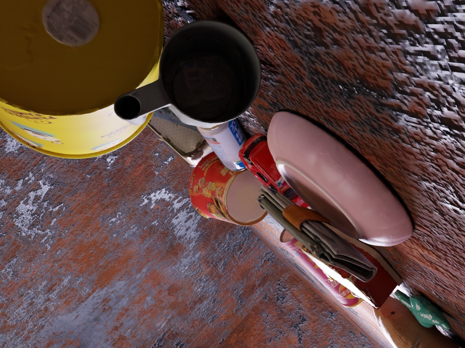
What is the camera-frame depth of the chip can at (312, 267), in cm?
92.2
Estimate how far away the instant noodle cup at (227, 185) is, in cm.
83.1
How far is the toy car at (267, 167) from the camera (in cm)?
58.8
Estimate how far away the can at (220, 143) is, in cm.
67.1
